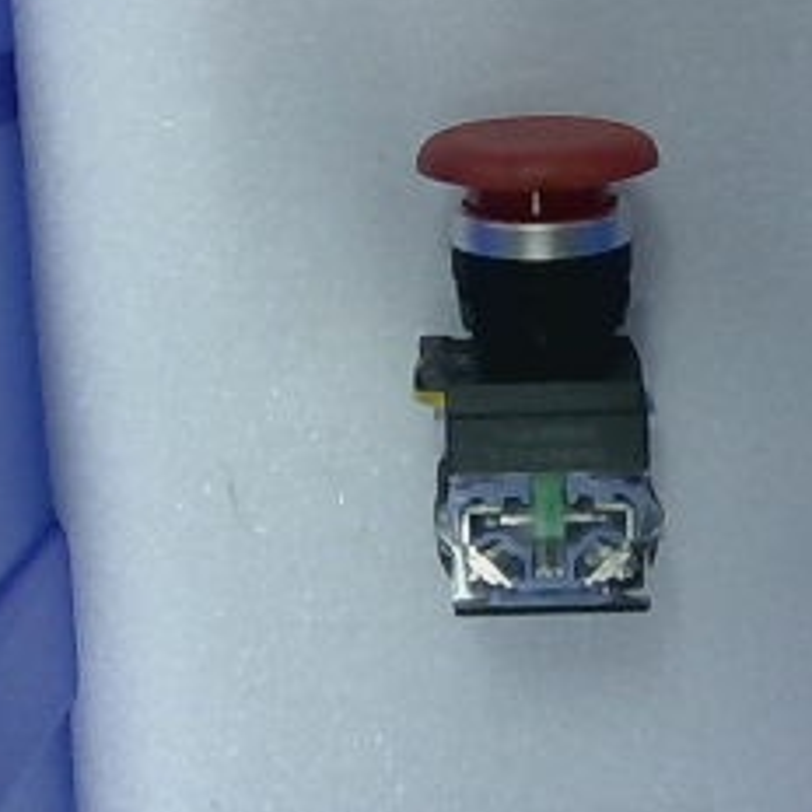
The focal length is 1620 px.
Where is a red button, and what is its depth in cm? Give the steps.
Location: (526, 166)
Opposite edges: (421, 168), (649, 168)
Size in the image = 649 - 421 = 228 px
Real size ≈ 3.5 cm
Distance from the camera = focal length × real size / size in the image = 1620 × 3.5 / 228 = 24.9 cm
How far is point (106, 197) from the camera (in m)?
0.278
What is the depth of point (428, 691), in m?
0.298
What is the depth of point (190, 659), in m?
0.295
